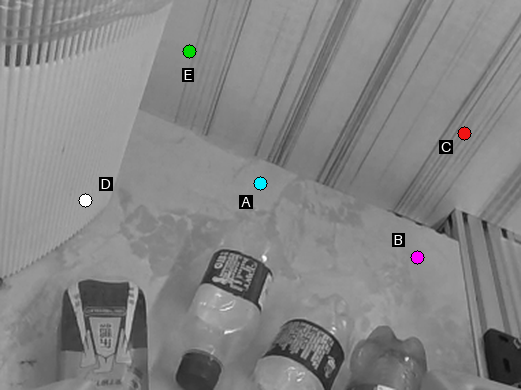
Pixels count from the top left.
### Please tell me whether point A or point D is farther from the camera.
point A

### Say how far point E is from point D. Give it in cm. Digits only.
30.9

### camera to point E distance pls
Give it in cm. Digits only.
68.6

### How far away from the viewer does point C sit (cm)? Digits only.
67.5

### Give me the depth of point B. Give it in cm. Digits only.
62.4

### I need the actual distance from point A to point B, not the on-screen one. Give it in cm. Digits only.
20.3

